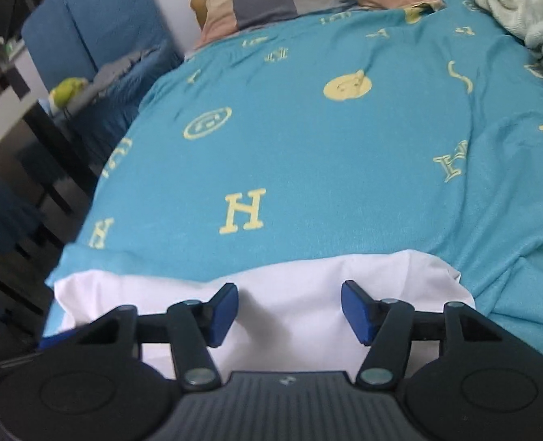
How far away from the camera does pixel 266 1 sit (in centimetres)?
68.1

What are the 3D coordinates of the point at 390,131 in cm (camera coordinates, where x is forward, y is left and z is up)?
(29.8, -12.7, 9.7)

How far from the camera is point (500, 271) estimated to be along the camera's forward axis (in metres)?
0.16

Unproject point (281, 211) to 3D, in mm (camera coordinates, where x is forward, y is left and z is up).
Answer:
(277, -9, 9)

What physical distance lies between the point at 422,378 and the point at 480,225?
191 millimetres

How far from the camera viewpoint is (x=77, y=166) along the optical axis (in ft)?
2.47

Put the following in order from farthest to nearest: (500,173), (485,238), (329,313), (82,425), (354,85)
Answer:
(354,85), (500,173), (485,238), (329,313), (82,425)

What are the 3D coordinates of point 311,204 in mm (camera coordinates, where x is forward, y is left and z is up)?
(271, -36, 15)

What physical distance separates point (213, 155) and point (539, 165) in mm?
381

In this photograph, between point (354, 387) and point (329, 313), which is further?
point (329, 313)

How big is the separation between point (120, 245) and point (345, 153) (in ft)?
0.90

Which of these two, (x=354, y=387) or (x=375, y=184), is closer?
(x=354, y=387)

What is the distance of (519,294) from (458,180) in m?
0.12

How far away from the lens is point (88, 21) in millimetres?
926

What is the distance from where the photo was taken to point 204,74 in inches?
22.45

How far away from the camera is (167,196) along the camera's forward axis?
1.164 ft

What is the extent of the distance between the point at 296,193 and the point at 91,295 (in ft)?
0.69

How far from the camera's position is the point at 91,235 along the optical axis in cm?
36.2

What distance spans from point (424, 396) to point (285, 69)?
510 millimetres

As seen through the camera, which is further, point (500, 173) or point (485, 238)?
point (500, 173)

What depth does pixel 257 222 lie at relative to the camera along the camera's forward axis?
280 mm

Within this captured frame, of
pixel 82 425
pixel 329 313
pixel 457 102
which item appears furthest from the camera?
pixel 457 102

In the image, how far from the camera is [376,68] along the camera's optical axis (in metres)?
0.39
